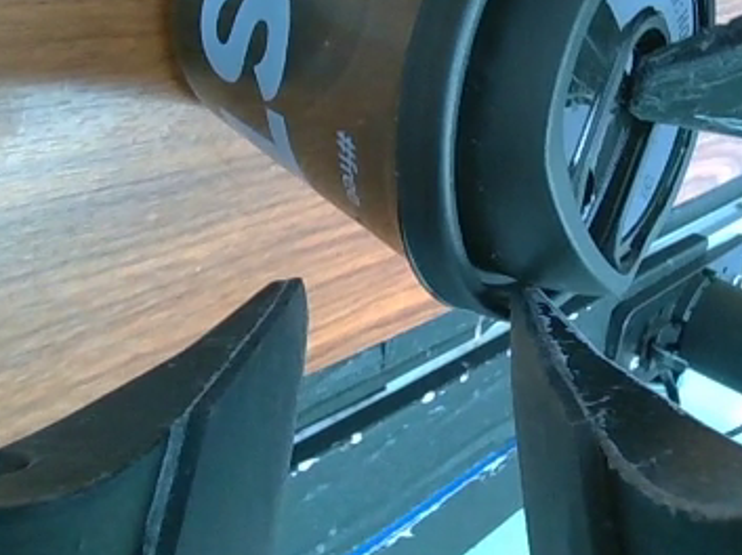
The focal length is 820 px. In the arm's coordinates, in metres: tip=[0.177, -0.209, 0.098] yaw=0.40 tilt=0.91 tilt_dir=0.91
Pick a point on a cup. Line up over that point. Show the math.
Cup: pixel (333, 34)
Where the gripper would land: (405, 299)
Gap right in the picture ≈ 0.005 m, after correcting for the viewing angle (in raw pixels, the point is left of the landing spot)
Gap up in the picture ≈ 0.043 m
Picture right, in the arm's axes = (cos(yaw), sin(yaw)) = (cos(0.40), sin(0.40)) = (0.921, 0.389)
Picture up, in the arm's axes = (-sin(yaw), cos(yaw)) = (-0.389, 0.921)
Move = gap right × picture right + gap up × picture up = 0.005 × (0.921, 0.389) + 0.043 × (-0.389, 0.921) = (-0.012, 0.042) m
Target = tip + move = (0.177, -0.209) + (-0.012, 0.042) = (0.165, -0.167) m
Distance to move = √((-0.012)² + 0.042²) = 0.044 m
Lined up before the move (within 0.02 m)? 0.044 ≥ 0.02, so no
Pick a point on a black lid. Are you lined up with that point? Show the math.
Black lid: pixel (572, 104)
Where the gripper would land: (405, 299)
Gap right in the picture ≈ 0.022 m
Gap up in the picture ≈ 0.036 m
Picture right, in the arm's axes = (cos(yaw), sin(yaw)) = (cos(0.40), sin(0.40)) = (0.921, 0.389)
Picture up, in the arm's axes = (-sin(yaw), cos(yaw)) = (-0.389, 0.921)
Move = gap right × picture right + gap up × picture up = 0.022 × (0.921, 0.389) + 0.036 × (-0.389, 0.921) = (0.006, 0.042) m
Target = tip + move = (0.177, -0.209) + (0.006, 0.042) = (0.183, -0.167) m
Distance to move = √(0.006² + 0.042²) = 0.042 m
Lined up (within 0.02 m)? 0.042 ≥ 0.02, so no
